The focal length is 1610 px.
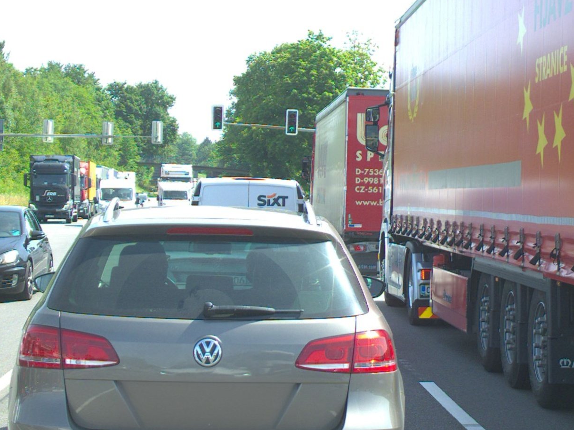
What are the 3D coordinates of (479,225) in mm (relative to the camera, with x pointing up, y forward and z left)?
(-94, 15292, -1820)

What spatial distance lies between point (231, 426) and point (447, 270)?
1282 centimetres

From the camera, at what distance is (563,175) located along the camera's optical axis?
11061 mm

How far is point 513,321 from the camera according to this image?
13.8m

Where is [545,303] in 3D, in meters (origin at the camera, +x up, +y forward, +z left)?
(-0.68, 12.41, -1.99)

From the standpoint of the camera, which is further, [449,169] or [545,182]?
[449,169]

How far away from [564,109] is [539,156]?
3.07 ft

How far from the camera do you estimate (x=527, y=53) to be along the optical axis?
1266cm

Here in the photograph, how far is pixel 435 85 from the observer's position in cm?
1895

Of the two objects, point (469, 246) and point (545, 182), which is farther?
point (469, 246)

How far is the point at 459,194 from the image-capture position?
16.6 metres

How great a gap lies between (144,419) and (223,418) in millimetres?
386

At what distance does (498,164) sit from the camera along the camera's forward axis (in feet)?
46.3

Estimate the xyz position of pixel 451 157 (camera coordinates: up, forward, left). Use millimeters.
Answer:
(614, 17290, -1761)

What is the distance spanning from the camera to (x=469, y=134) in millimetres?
15860

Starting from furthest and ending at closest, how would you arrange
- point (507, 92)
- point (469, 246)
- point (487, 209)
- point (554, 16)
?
1. point (469, 246)
2. point (487, 209)
3. point (507, 92)
4. point (554, 16)

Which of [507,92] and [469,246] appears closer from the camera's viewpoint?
[507,92]

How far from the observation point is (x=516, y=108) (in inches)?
518

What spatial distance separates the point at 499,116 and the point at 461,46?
295 cm

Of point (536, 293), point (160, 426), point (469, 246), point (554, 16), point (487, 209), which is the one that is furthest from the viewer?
point (469, 246)

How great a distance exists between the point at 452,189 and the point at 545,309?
16.7ft

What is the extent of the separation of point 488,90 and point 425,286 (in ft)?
19.7

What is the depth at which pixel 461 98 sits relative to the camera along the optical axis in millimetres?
16497
